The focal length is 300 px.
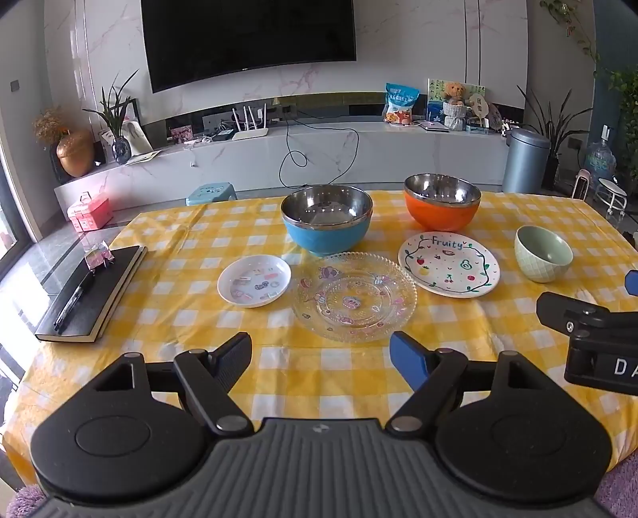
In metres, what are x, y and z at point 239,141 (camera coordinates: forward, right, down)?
(1.439, -0.424, -0.662)

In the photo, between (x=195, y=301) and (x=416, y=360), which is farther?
(x=195, y=301)

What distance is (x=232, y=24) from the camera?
1.143m

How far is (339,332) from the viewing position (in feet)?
1.031

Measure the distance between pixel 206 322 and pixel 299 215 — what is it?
19.9 cm

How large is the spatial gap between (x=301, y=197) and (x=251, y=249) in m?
0.110

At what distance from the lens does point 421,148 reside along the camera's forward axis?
4.785ft

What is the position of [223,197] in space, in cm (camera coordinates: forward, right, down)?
(127.7, -43.8, -31.6)

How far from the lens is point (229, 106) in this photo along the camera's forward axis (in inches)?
60.60

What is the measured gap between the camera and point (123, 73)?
1.278 m

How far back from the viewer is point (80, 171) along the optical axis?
1515 millimetres

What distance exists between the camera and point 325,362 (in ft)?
0.935

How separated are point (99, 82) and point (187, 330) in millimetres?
2093

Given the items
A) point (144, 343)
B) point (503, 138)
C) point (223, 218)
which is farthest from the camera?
point (503, 138)

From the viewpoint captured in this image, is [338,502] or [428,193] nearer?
[338,502]

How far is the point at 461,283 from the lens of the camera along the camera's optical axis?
35.1cm

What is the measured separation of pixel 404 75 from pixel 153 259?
5.401 feet
